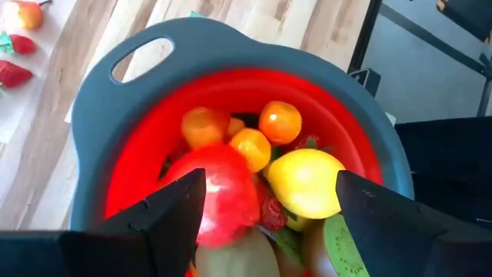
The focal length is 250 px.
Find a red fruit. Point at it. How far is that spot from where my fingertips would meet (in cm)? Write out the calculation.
Where the fingertips would meet: at (270, 184), depth ≈ 11.0 cm
Red fruit: at (231, 208), depth ≈ 13.9 cm
Forward = object depth - fingertip depth = 13.9 - 11.0 = 2.9 cm
Right of the fingertips ≈ -1.9 cm
Down from the fingertips ≈ 1.9 cm
Distance = √(forward² + right² + down²) = √(2.9² + (-1.9)² + 1.9²) = 4.0 cm
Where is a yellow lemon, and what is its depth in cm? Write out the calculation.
Position in the image: (301, 173)
Opposite edges: (299, 215), (306, 149)
Span in the image = √((306 - 299)² + (215 - 149)²) = 66 px
Physical span ≈ 4.2 cm
Depth = focal length · physical span / span in the image = 250 · 4.2 / 66 = 15.9 cm
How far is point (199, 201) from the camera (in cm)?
10.0
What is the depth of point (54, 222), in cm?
31.2
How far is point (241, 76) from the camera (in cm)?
15.6
